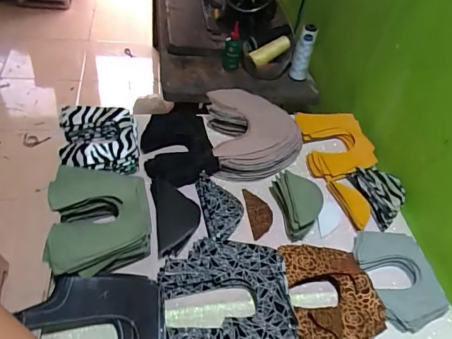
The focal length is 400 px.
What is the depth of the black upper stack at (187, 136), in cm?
77.5
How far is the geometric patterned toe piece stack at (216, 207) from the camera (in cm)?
69.3
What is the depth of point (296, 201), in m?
0.673
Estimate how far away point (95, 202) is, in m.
0.598
